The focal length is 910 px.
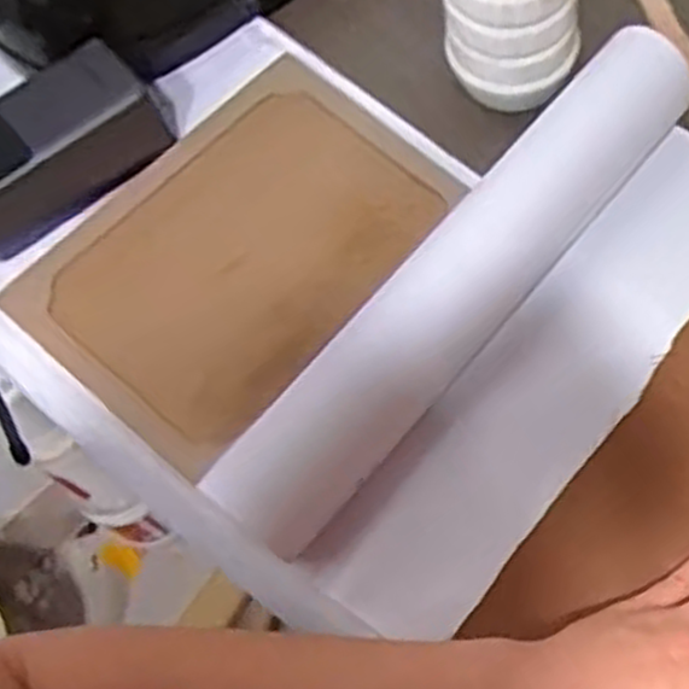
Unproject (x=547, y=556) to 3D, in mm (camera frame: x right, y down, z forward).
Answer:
(105, 110, 452)

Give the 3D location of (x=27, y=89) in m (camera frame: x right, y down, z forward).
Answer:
(-0.167, -0.135, 0.590)

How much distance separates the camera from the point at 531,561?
17.82 inches

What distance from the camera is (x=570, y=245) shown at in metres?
0.52

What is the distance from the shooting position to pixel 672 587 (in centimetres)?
41.9

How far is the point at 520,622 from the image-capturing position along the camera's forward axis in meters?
0.44

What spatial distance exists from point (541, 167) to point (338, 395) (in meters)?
0.17

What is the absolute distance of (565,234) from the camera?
0.52m

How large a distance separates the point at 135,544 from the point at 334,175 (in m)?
0.80

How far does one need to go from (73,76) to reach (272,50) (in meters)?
0.12

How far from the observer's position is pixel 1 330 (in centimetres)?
57.4

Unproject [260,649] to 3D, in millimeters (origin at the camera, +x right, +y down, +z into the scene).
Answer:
(-35, 132, 390)

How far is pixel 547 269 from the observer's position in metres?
0.52

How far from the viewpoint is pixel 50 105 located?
0.59 metres

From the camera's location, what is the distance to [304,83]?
24.03 inches

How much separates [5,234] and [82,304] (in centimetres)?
6.9

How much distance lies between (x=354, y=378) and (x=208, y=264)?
0.14 metres

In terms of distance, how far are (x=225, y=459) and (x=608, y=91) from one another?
11.59 inches
